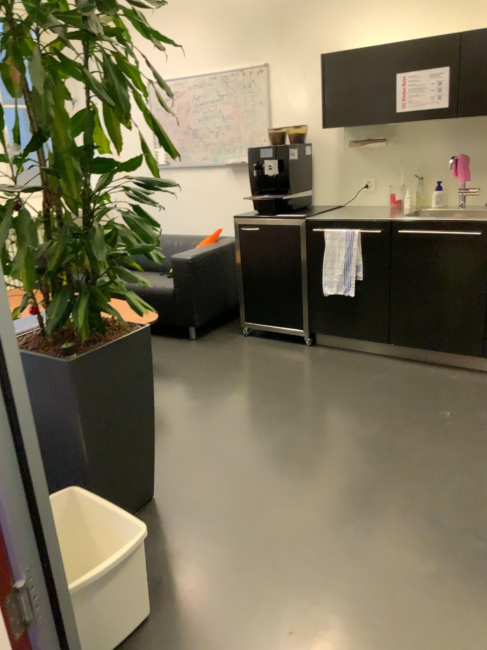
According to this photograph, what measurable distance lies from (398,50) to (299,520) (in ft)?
8.73

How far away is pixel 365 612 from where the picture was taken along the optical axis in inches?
64.1

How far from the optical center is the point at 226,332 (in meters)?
4.25

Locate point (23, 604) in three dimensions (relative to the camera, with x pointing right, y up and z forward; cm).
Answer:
(-49, -64, 121)

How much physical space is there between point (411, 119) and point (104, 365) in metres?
2.40

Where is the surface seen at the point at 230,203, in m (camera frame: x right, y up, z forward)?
(-0.10, 0.97, 4.56)

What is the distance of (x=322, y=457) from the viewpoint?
8.03 ft

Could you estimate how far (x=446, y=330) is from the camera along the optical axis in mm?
3209

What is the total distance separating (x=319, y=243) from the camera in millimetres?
3455

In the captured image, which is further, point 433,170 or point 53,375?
point 433,170

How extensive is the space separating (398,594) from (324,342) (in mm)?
2162

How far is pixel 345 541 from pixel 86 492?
92 cm

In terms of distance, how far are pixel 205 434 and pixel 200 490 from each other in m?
0.47

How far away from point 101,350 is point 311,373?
1802 mm

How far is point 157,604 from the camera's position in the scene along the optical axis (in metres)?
1.71

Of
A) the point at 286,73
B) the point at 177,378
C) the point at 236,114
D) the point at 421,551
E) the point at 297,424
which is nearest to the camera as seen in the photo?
the point at 421,551

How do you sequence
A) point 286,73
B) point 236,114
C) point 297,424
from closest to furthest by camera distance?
point 297,424 → point 286,73 → point 236,114

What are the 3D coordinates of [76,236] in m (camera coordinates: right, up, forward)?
(-0.53, 0.26, 1.72)

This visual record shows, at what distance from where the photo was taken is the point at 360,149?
3.77 metres

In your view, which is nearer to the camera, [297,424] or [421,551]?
[421,551]

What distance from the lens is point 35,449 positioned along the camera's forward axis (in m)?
1.17

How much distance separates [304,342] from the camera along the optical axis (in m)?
3.77

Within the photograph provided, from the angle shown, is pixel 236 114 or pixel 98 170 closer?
pixel 98 170
